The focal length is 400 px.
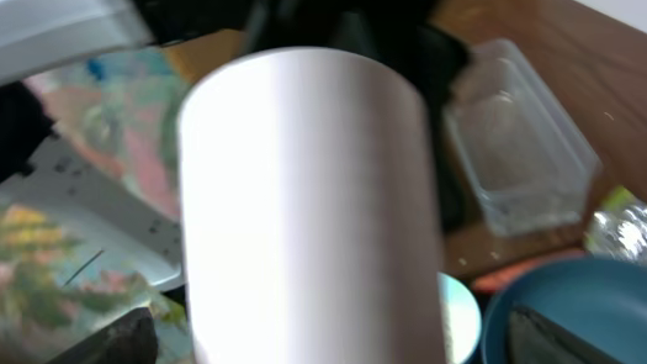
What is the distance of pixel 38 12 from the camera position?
0.223m

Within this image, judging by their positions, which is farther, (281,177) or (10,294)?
(10,294)

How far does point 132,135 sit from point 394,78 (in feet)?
3.293

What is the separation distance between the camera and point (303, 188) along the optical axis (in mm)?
82

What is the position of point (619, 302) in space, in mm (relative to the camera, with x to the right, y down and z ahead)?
(304, 124, 396)

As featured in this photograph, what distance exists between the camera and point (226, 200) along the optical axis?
0.274 ft

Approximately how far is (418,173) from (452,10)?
100.0 cm

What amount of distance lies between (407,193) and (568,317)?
1.374 feet

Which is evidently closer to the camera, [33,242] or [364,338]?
[364,338]

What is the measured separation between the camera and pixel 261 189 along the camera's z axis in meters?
0.082

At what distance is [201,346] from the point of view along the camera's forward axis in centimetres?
8.4

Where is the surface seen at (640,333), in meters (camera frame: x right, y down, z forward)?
(0.306, 0.147, 0.371)

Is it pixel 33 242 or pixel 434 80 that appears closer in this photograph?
pixel 434 80

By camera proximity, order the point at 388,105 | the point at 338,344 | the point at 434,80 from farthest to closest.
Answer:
the point at 434,80
the point at 388,105
the point at 338,344

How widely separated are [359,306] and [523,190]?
42.2 cm

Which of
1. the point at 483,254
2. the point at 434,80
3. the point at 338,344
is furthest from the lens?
the point at 483,254

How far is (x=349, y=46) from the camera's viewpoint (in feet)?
0.503

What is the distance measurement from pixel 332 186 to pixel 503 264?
468mm

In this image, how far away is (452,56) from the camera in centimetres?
16.2

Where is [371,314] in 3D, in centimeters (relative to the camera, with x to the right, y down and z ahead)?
(0.9, 2.5, 7.4)

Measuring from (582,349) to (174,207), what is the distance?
3.617 feet

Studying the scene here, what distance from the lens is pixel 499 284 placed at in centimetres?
45.1

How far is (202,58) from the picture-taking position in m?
0.888
